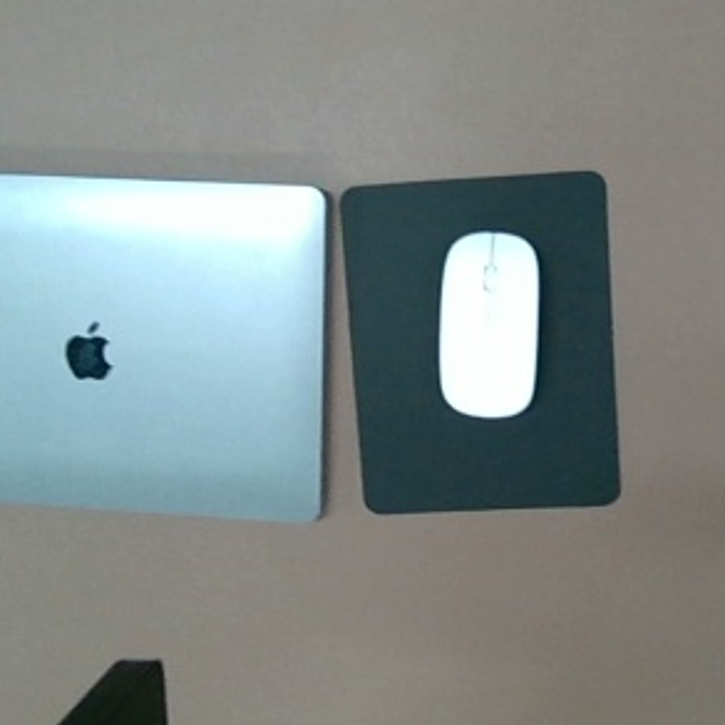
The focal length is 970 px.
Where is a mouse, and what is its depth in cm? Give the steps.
Pixel: (490, 321)
Endpoints: (485, 418), (491, 234)
Apparent span = sqrt((491 - 485)**2 + (418 - 234)**2) = 184 px
Physical span ~ 11.2 cm
Depth = focal length * physical span / apparent span = 970 * 11.2 / 184 = 59.0 cm
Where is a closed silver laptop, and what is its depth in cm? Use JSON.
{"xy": [93, 343], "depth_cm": 60.3}
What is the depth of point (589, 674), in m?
0.623
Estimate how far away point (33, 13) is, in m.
0.589
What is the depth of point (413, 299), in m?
0.598
